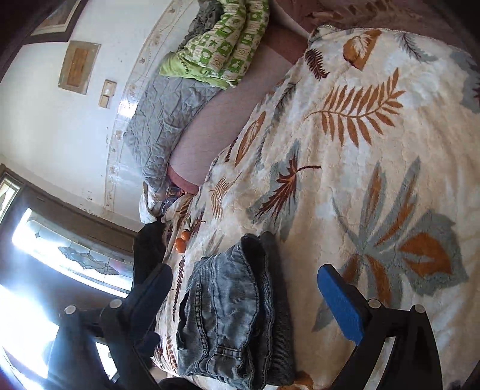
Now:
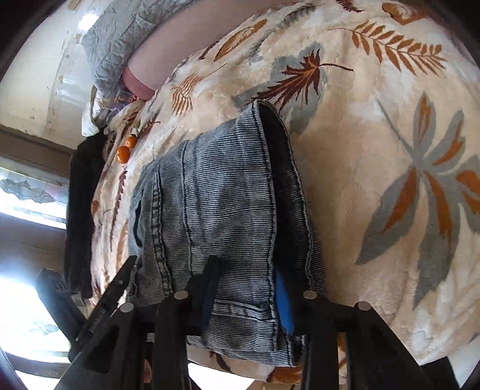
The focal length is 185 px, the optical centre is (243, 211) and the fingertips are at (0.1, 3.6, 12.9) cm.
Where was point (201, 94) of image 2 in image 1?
[226, 207]
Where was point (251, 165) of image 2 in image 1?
[243, 276]
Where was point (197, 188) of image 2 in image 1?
[218, 287]
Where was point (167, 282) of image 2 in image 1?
[204, 339]
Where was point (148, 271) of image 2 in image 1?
[191, 332]
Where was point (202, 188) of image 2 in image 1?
[220, 287]
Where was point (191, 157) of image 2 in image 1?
[214, 269]
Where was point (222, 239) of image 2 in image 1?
[232, 315]
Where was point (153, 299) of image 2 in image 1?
[196, 349]
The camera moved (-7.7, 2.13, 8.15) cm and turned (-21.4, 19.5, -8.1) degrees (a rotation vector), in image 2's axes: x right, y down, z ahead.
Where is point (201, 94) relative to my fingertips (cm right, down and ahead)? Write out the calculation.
In image 1: (226, 207)
Lens distortion: too large to triangulate
Estimated depth ~ 22.7 cm
Right of the camera ~ -6.1 cm
Down from the camera ~ -17.2 cm
Offset = (right, down, depth) - fingertips = (-6.1, -17.2, 22.7) - (0.1, 3.6, 12.9) = (-6.2, -20.8, 9.8) cm
Between the fingers? no
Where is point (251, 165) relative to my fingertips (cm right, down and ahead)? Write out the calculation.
In image 1: (243, 276)
Lens distortion: small
Corrected for the turn = (243, 276) rotated by (21.4, -19.5, 8.1) degrees = (174, 201)
Disparity in x = 174 - 251 = -77 px
Pixels from centre = 174 - 243 = -69 px
Depth = (focal length * move right - pixels from centre * move ahead) / disparity = (185 * (-7.7) - (-69) * 8.15) / (-77) = (-1424.5 - (-562.35)) / (-77) = -862.15 / (-77) = 11.2 cm
Right of the camera = (x - centre x) * depth / focal length = (251 - 243) * 11.2 / 185 = 0.5 cm
Down from the camera = (y - centre y) * depth / focal length = (165 - 211) * 11.2 / 185 = -2.8 cm
Offset = (right, down, depth) - fingertips = (0.5, -2.8, 11.2) - (0.1, 3.6, 12.9) = (0.4, -6.4, -1.7) cm
Between the fingers? no
